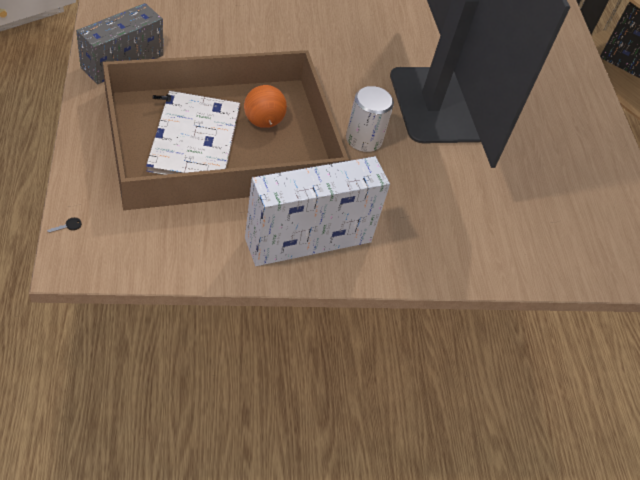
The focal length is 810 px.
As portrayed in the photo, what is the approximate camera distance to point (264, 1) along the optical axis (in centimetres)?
181.0

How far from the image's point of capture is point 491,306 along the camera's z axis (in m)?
1.409

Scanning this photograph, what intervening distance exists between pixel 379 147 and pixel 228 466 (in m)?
0.888

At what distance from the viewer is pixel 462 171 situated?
1576 mm

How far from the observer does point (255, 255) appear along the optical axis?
53.18 inches

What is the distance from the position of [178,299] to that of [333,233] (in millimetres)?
281

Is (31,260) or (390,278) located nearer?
(390,278)

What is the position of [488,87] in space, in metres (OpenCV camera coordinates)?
(0.298, -0.270, 1.425)

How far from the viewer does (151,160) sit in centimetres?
145.3

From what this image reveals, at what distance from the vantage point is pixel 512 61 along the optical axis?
1.330m

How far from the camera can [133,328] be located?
214.1 cm

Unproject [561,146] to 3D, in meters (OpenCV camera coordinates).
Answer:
(0.498, -0.193, 1.661)

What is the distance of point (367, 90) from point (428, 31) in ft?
1.323

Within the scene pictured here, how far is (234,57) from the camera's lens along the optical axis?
157.0cm

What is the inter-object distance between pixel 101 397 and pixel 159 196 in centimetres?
82.1

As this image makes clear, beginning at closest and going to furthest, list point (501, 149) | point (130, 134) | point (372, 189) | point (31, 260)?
point (372, 189) → point (501, 149) → point (130, 134) → point (31, 260)

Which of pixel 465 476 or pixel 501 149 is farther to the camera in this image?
pixel 465 476
